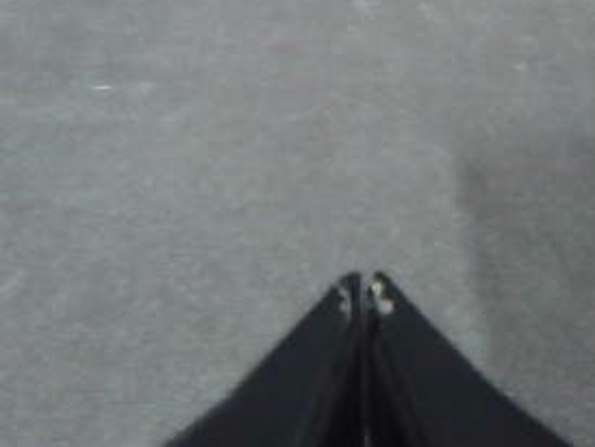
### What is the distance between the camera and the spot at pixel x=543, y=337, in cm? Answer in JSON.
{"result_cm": 28.4}

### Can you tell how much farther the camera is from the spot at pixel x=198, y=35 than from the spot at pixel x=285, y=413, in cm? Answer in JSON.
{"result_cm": 33.3}

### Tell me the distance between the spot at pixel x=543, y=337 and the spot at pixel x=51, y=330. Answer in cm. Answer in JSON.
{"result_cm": 14.2}

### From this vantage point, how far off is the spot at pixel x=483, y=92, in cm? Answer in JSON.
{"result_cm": 38.4}

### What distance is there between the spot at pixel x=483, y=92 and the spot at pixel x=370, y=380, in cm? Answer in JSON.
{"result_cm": 28.6}

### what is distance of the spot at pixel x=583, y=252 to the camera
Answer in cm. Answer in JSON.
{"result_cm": 31.0}

